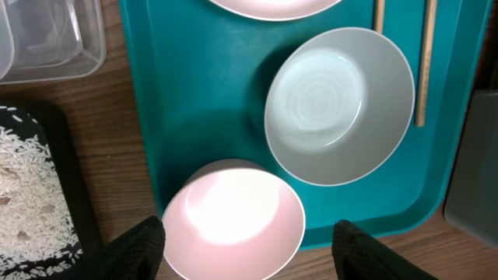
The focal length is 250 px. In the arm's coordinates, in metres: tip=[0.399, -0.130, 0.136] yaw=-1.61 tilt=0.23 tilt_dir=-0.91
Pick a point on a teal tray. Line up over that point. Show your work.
Teal tray: at (208, 54)
Where the gripper would land: (220, 131)
Offset right in the picture ~ -0.009 m
Offset up in the picture ~ 0.066 m
Picture right, in the arm's axes = (cos(yaw), sin(yaw)) = (cos(-1.61), sin(-1.61)) = (-0.039, -0.999)
Picture up, in the arm's axes = (-sin(yaw), cos(yaw)) = (0.999, -0.039)
Move = offset right * picture right + offset up * picture up = -0.009 * (-0.039, -0.999) + 0.066 * (0.999, -0.039) = (0.066, 0.006) m
New position = tip + move = (0.399, -0.130) + (0.066, 0.006) = (0.465, -0.124) m
Length of the move = sqrt(0.066**2 + 0.006**2) = 0.066 m
Lined up before moving (within 0.02 m)? 0.066 >= 0.02, so no
